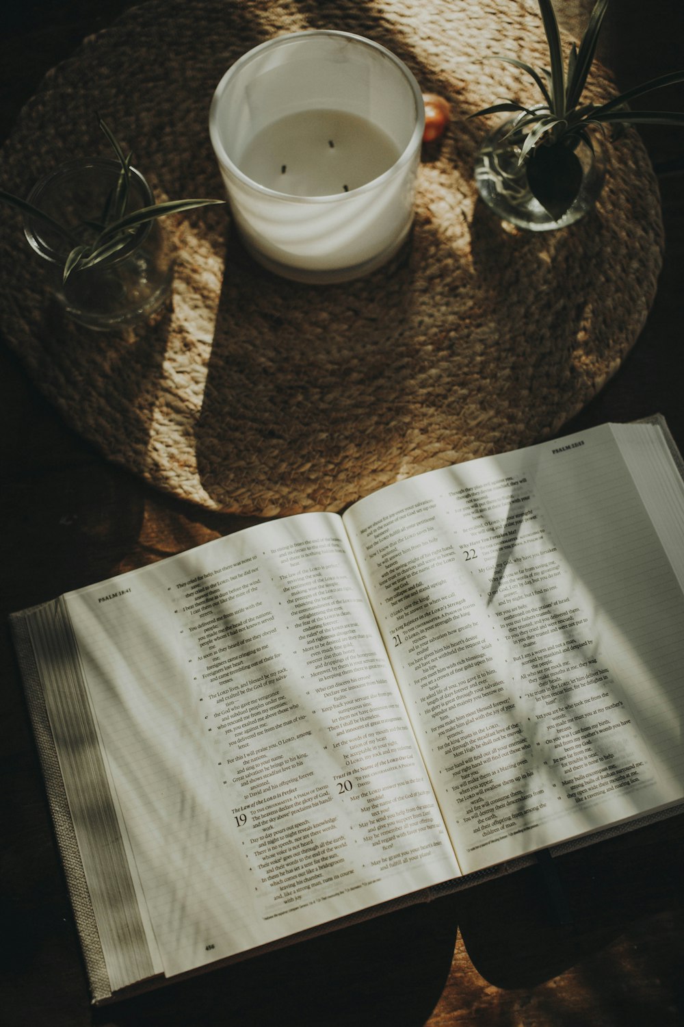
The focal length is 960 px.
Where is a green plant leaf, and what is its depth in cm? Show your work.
Pixel: (155, 213)
Edges: (102, 233), (225, 200)
Size in the image = √((225 - 102)² + (233 - 200)²) = 127 px
Physical size ≈ 6.2 cm
Distance = focal length · physical size / size in the image = 960 · 6.2 / 127 = 46.9 cm
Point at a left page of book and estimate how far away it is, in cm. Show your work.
Pixel: (256, 739)
Edges: (211, 542), (297, 928)
Size in the image = √((297 - 211)² + (928 - 542)²) = 395 px
Physical size ≈ 20.2 cm
Distance = focal length · physical size / size in the image = 960 · 20.2 / 395 = 49.1 cm
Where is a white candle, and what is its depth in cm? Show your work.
Pixel: (320, 152)
Edges: (308, 33), (330, 279)
Size in the image = √((330 - 308)² + (279 - 33)²) = 247 px
Physical size ≈ 12.7 cm
Distance = focal length · physical size / size in the image = 960 · 12.7 / 247 = 49.4 cm
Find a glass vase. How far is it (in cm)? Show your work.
Pixel: (114, 274)
Edges: (61, 166), (137, 320)
Size in the image = √((137 - 61)² + (320 - 166)²) = 172 px
Physical size ≈ 9.3 cm
Distance = focal length · physical size / size in the image = 960 · 9.3 / 172 = 51.9 cm
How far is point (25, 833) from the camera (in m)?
0.515
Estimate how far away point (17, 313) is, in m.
0.539
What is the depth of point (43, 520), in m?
0.547
